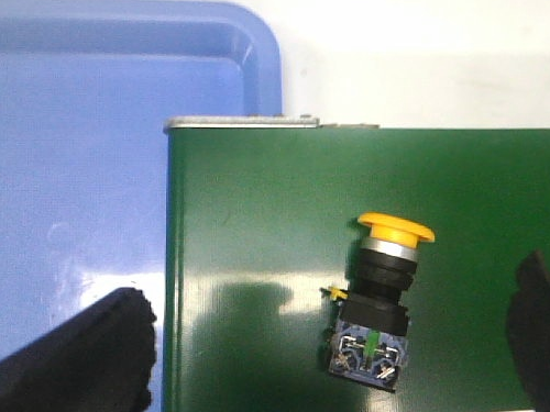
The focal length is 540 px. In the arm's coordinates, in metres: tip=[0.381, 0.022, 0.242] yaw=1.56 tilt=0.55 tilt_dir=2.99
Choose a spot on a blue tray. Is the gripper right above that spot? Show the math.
Blue tray: at (85, 76)
Spot straight below the gripper: (295, 321)
Gap right in the image: about -0.130 m
Gap up in the image: about 0.139 m
Image right, in the arm's axes = (cos(yaw), sin(yaw)) = (cos(1.56), sin(1.56)) = (0.011, 1.000)
Image up, in the arm's axes = (-sin(yaw), cos(yaw)) = (-1.000, 0.011)
Move = gap right * image right + gap up * image up = -0.130 * (0.011, 1.000) + 0.139 * (-1.000, 0.011) = (-0.140, -0.128) m
New position = tip + move = (0.381, 0.022) + (-0.140, -0.128) = (0.241, -0.106) m
Length of the move = sqrt((-0.140)^2 + (-0.128)^2) = 0.190 m
Lined up (within 0.02 m)? 0.190 >= 0.02, so no
